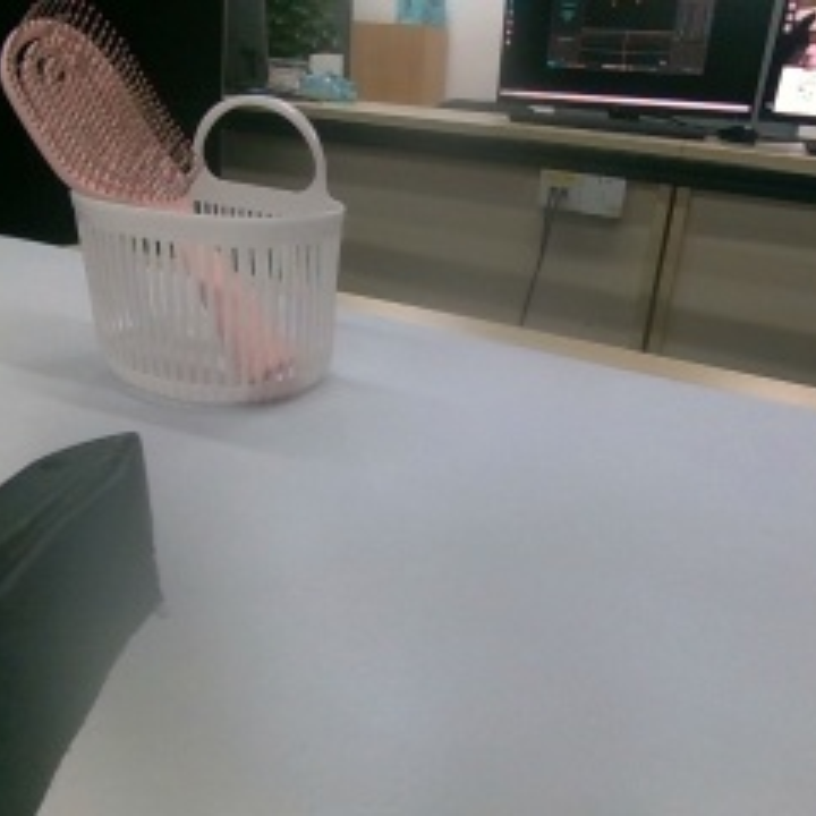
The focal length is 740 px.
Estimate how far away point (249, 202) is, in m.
0.411
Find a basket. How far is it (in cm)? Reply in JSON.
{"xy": [212, 270], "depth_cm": 33.1}
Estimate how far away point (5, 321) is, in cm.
45.2
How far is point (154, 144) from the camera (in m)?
0.396
